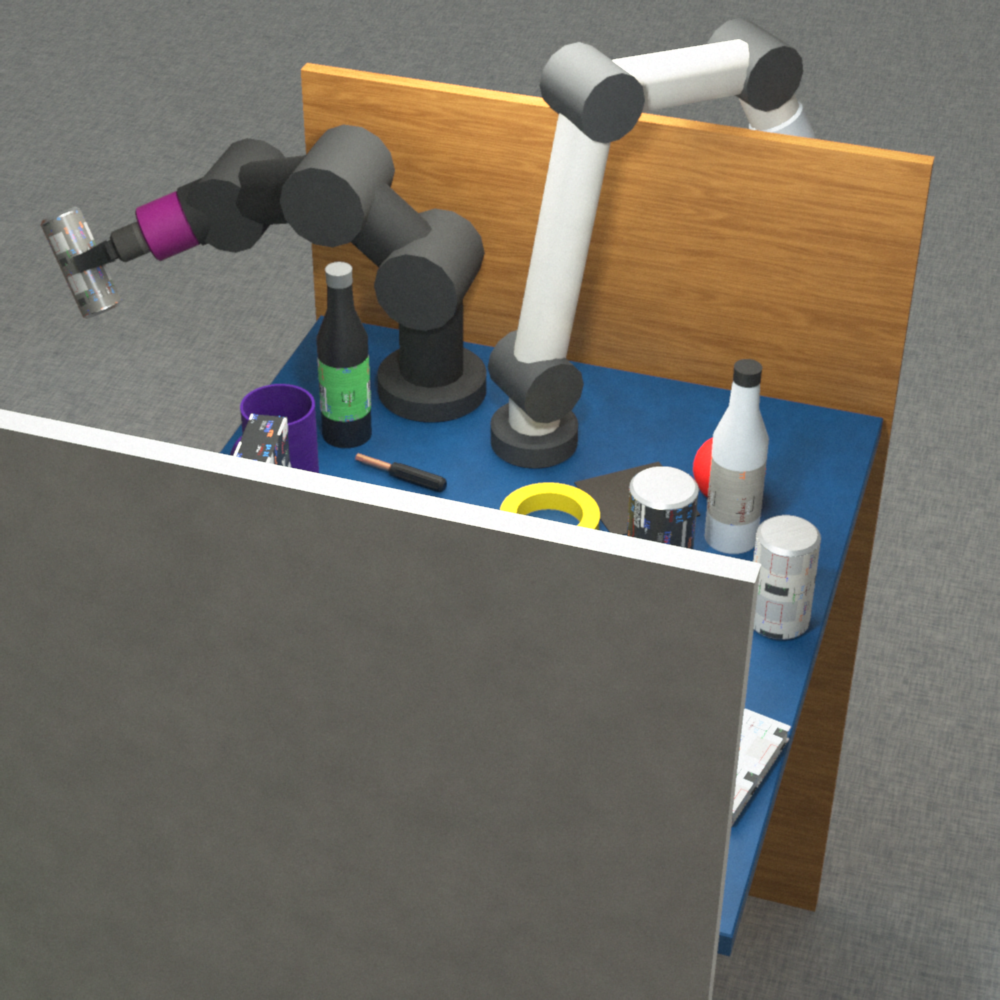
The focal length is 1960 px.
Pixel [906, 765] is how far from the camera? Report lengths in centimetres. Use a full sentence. The range from the camera to pixel [906, 765] is 322 cm.
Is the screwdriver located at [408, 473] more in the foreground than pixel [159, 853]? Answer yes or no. No.
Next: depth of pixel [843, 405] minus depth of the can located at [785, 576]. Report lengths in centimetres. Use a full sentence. The offset in depth of pixel [843, 405] relative to the can located at [785, 576] is 40 cm.
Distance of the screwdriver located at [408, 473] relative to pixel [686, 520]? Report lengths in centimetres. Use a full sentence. The vector from pixel [686, 520] to the screwdriver located at [408, 473] has a length of 36 cm.
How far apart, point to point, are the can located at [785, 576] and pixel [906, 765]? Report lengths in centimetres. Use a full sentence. A straight line from the can located at [785, 576] to pixel [906, 765] would be 130 cm long.
